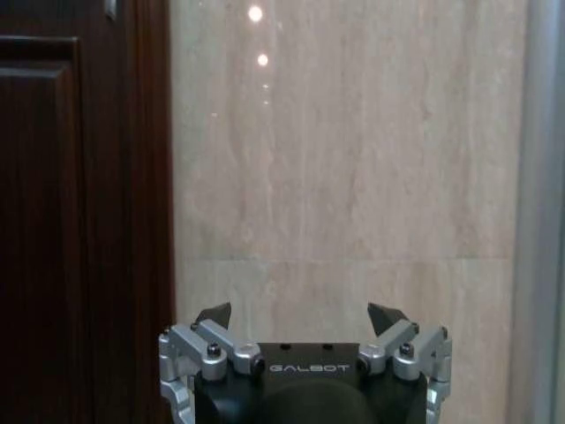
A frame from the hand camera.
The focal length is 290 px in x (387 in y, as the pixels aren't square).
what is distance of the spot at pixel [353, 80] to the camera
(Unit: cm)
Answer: 39.8 centimeters
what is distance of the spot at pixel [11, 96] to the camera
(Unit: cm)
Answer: 47.3 centimeters
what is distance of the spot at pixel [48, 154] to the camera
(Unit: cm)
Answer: 48.0 centimeters
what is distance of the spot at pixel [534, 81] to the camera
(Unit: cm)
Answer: 39.7 centimeters
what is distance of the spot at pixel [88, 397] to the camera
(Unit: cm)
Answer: 50.8 centimeters
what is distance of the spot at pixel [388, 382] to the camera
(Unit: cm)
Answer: 12.0 centimeters
